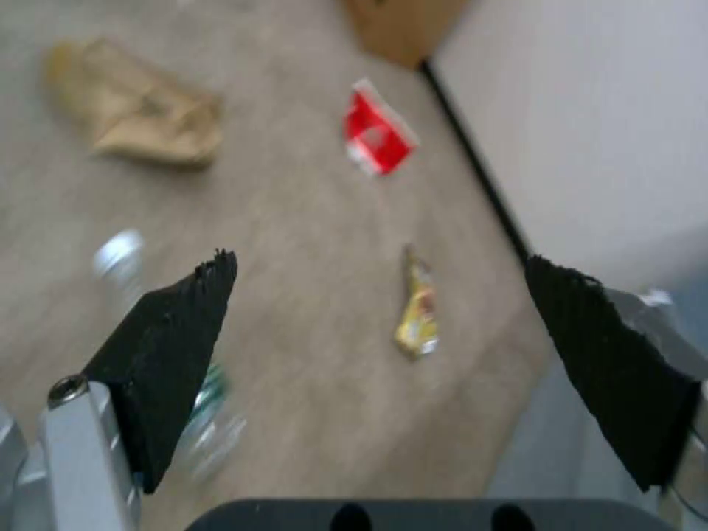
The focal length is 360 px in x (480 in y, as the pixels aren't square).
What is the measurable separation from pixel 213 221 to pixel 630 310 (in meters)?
0.45

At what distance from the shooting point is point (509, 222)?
1189mm

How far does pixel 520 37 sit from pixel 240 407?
114.9 centimetres

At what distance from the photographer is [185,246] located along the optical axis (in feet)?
1.38

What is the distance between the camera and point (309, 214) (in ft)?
1.93

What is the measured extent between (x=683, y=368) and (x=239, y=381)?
38.8 centimetres

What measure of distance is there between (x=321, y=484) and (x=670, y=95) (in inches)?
44.01

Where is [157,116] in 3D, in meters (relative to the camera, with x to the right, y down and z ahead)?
(-0.229, -0.130, 0.412)

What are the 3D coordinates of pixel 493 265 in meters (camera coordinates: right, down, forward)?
(0.385, 0.000, 1.007)

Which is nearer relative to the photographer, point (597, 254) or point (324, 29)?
point (324, 29)

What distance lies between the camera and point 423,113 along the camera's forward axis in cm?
113.0

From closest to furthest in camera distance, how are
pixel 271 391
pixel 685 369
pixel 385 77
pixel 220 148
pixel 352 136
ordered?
pixel 685 369 → pixel 271 391 → pixel 220 148 → pixel 352 136 → pixel 385 77

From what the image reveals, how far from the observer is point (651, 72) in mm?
940

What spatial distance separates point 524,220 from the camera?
1.16 meters

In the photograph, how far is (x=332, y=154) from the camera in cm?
69.9

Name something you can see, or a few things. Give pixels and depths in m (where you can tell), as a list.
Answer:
- green label [212,386]
- red-and-white carton [376,133]: 0.754 m
- brown paper bag [136,110]: 0.403 m
- yellowish wrapper [417,313]: 0.637 m

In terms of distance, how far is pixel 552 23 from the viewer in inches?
41.44

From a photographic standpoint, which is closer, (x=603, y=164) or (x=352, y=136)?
(x=352, y=136)
